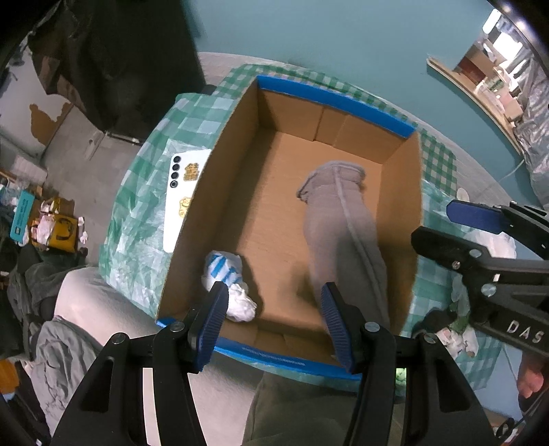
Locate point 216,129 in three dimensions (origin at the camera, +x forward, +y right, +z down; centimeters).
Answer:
(31.6, -9.5, -17.0)

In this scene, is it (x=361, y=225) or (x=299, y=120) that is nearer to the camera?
(x=361, y=225)

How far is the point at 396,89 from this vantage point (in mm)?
604

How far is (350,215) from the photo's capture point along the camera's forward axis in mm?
218

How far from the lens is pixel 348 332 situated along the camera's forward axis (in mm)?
73

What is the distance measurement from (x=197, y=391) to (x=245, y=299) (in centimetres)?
48.6

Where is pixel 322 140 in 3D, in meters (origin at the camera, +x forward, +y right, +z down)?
(0.308, 0.078, -0.145)

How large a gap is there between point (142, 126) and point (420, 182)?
1.075m

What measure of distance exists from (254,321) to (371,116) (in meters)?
0.308

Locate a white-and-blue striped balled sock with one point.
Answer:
[228, 280]

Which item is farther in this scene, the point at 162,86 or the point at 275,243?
the point at 162,86

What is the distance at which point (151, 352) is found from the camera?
62 millimetres

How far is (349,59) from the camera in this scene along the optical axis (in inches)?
22.76

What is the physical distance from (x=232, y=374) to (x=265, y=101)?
67.5 cm

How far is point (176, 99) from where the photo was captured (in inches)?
13.86

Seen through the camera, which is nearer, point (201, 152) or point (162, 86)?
point (201, 152)

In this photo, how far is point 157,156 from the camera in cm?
30.3

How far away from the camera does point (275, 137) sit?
31.4 cm
